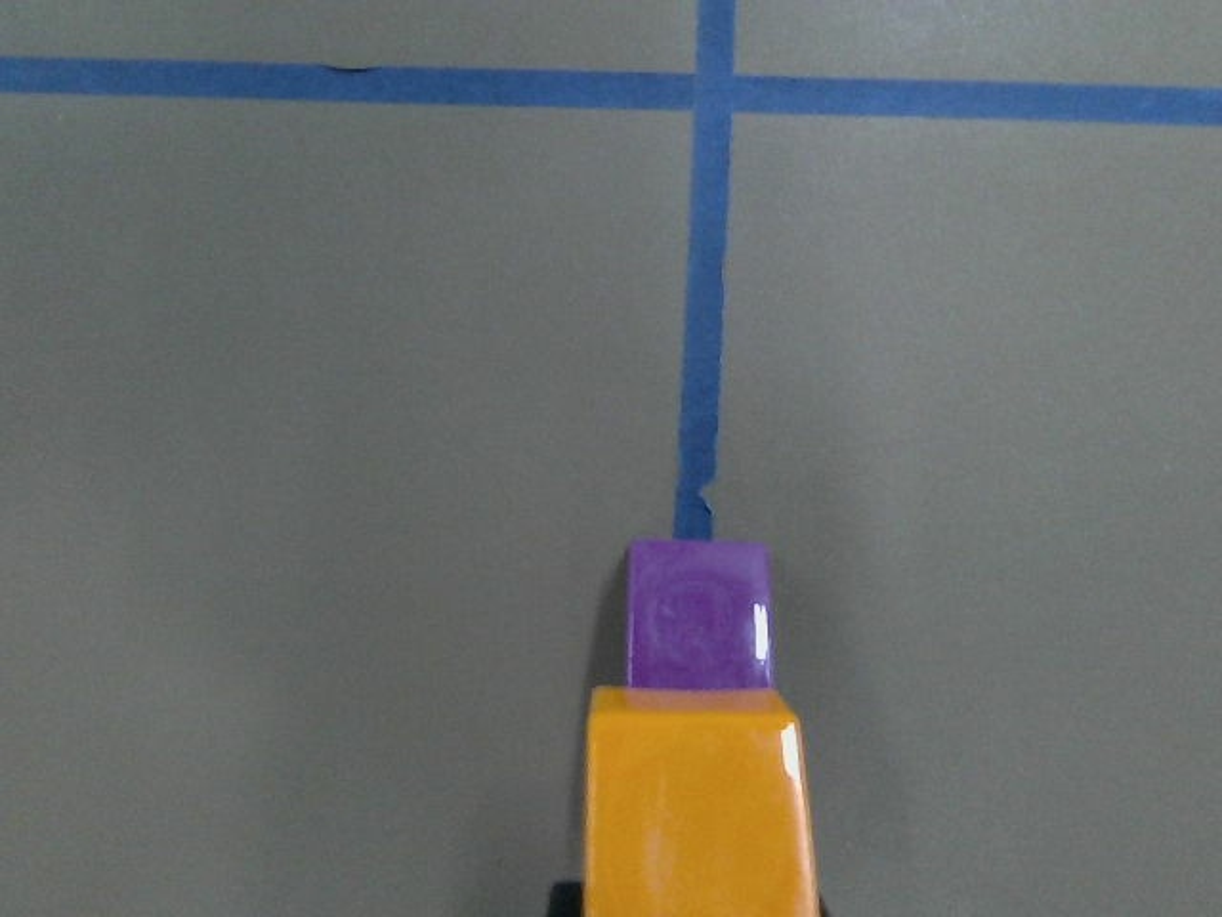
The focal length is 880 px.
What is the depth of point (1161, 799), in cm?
21.1
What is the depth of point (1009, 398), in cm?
22.1
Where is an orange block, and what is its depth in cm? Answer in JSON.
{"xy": [701, 797], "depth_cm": 13.9}
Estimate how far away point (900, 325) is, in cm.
22.3
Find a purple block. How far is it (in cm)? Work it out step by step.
Position in the image: (701, 610)
Edge pixels: (627, 615), (772, 615)
Size in the image = 772 - 627 = 145 px
Physical size ~ 3.1 cm
Depth = focal length * physical size / size in the image = 880 * 3.1 / 145 = 18.8 cm
